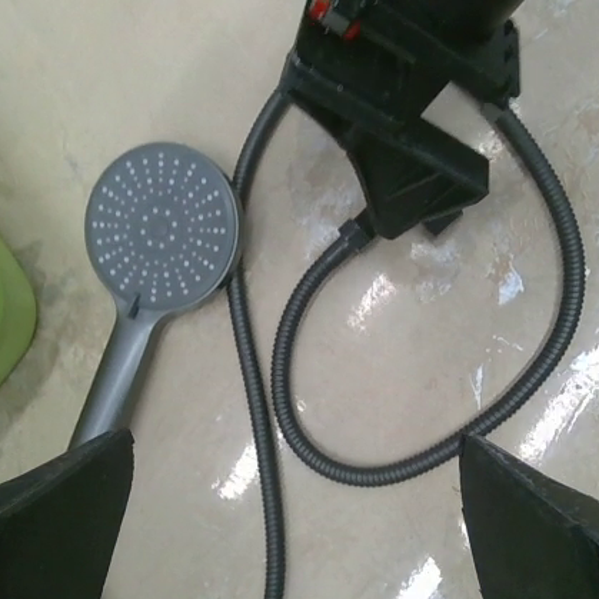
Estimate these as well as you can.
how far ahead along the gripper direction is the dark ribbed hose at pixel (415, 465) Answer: About 0.110 metres.
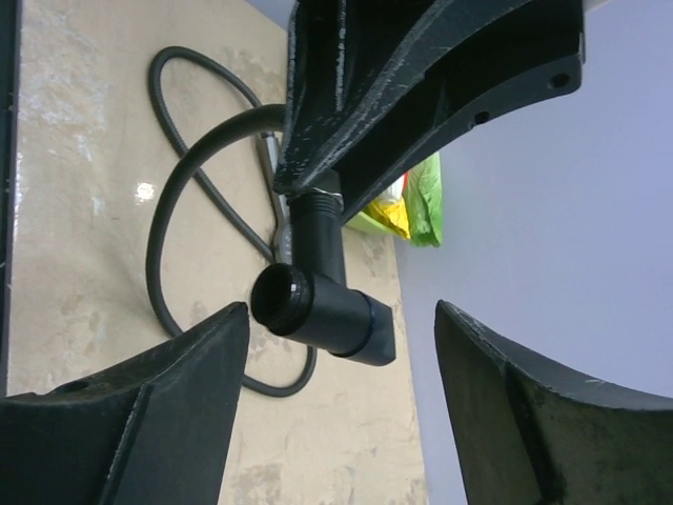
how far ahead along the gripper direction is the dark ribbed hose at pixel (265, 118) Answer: About 0.099 metres.
